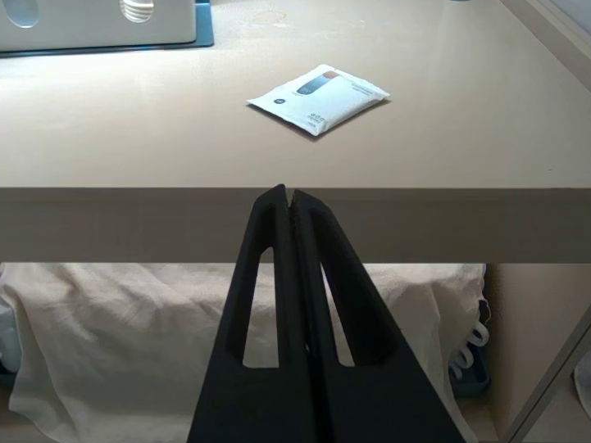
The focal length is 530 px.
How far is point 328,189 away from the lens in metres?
0.469

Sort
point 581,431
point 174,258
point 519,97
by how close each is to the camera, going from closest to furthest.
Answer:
point 174,258
point 519,97
point 581,431

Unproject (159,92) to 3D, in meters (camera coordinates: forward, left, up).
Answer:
(0.585, 0.153, 0.144)

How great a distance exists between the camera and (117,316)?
0.766 meters

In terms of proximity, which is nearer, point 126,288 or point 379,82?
point 379,82

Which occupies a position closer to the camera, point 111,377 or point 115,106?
point 115,106

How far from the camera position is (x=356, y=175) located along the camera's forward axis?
0.483 m

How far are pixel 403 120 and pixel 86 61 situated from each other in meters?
0.389

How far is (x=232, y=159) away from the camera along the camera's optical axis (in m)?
0.494

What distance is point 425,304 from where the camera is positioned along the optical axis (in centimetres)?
76.7

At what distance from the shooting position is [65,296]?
76.1 centimetres

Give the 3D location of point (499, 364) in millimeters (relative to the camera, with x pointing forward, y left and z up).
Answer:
(821, -300, -214)

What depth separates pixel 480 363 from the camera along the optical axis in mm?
845

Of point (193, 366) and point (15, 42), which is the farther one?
point (193, 366)

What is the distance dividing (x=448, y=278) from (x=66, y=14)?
615mm

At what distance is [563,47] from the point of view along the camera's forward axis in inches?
26.93

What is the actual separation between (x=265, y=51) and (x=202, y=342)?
1.381ft

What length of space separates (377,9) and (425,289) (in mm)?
413

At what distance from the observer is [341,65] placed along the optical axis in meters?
0.654

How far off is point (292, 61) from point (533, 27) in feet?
1.127

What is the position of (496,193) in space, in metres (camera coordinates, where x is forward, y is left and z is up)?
(0.483, -0.172, 0.024)

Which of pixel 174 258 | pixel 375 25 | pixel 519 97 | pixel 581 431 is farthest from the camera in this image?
pixel 581 431

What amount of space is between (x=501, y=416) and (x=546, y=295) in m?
0.233
